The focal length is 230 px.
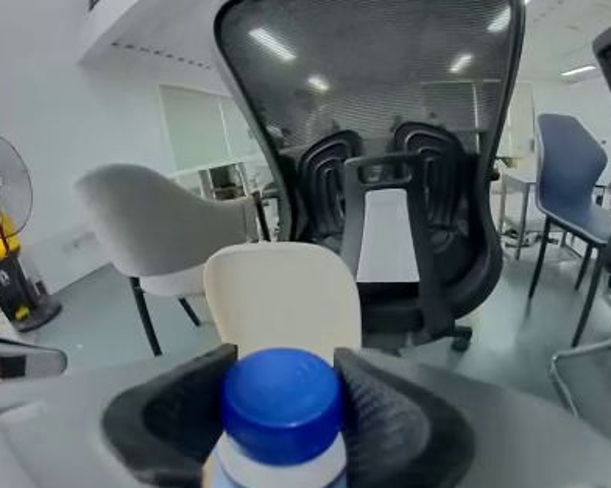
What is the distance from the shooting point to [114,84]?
204.6cm

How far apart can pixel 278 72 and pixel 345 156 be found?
18.3 centimetres

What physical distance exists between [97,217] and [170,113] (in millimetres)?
3699

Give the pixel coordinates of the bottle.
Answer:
(276, 487)

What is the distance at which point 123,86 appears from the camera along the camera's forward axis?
85.66 inches

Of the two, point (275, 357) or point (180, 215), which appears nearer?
point (275, 357)

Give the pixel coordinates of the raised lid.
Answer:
[279,293]

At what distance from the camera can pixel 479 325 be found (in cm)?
85.4

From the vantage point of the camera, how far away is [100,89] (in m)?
1.881

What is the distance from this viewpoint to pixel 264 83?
1.107ft

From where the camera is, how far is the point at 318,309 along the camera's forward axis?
26.5 centimetres

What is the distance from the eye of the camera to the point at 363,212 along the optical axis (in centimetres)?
36.7

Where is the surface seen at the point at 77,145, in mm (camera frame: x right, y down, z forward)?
(-2460, -1049, 1758)

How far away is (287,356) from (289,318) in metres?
0.190

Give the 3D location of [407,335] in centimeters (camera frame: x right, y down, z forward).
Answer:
(21.1, 19.0, 45.7)

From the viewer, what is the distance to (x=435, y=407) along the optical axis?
0.058 m

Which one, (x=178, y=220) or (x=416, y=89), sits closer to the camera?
(x=416, y=89)

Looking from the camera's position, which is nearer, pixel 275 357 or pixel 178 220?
pixel 275 357

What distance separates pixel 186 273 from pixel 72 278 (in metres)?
2.328
